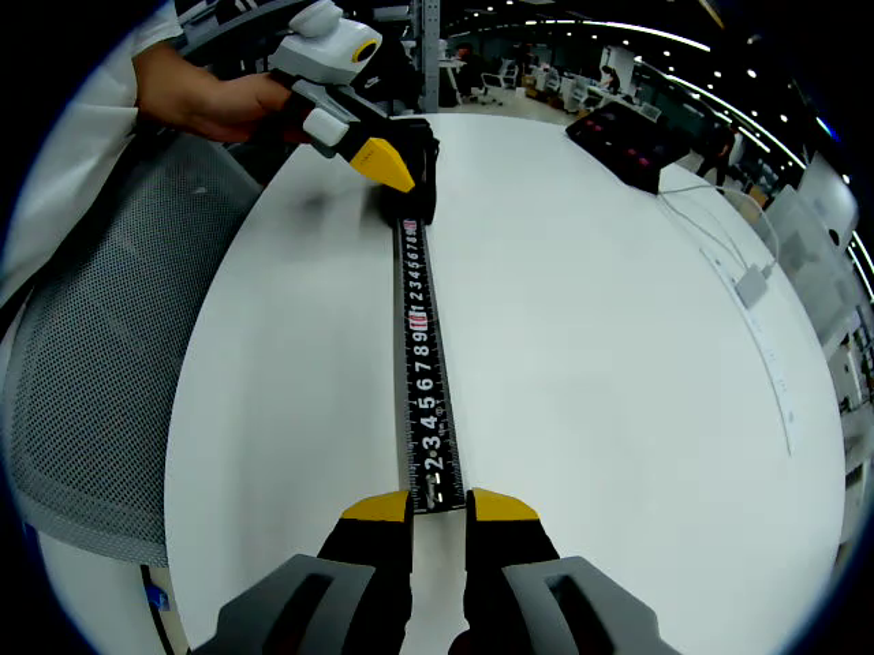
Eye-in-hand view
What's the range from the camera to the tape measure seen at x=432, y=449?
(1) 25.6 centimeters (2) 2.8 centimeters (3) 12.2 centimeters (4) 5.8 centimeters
3

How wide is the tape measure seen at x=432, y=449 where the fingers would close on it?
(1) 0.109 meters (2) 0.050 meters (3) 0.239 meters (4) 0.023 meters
4

